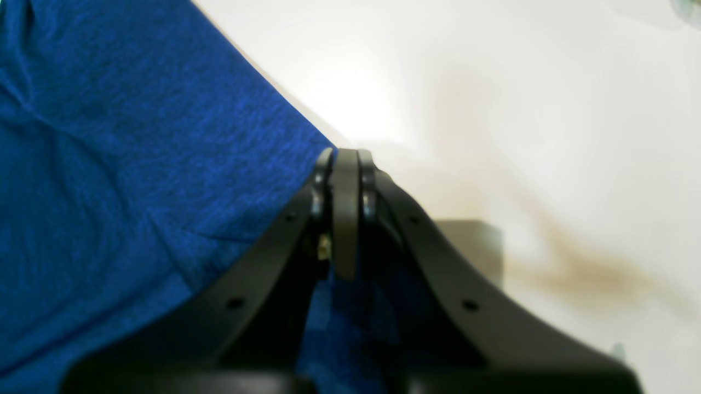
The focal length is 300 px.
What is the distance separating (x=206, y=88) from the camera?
0.481 ft

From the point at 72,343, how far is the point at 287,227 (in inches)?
5.98

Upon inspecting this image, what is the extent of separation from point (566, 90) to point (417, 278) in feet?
0.38

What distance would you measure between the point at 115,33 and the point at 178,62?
0.126ft

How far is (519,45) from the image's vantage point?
0.13 meters

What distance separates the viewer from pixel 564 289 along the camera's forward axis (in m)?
0.13

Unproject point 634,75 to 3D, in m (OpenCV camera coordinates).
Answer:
(0.117, -0.050, 0.122)

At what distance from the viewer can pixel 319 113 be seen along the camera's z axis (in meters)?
0.14

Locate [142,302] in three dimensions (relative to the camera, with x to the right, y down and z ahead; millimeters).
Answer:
(-100, 50, 142)

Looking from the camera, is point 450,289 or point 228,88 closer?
point 450,289

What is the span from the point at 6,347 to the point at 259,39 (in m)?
0.20

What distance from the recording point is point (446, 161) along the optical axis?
0.441 ft

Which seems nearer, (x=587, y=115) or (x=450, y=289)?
(x=450, y=289)

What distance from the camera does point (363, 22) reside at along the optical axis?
137mm

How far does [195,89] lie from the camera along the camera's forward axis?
0.15 meters

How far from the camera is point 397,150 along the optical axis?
0.14 meters

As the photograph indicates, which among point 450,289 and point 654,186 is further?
point 654,186

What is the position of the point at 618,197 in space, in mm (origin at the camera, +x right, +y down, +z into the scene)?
(112, 0, 124)

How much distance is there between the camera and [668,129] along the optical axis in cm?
12.1

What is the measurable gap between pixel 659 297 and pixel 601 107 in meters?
0.08

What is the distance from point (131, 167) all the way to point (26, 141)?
0.07m
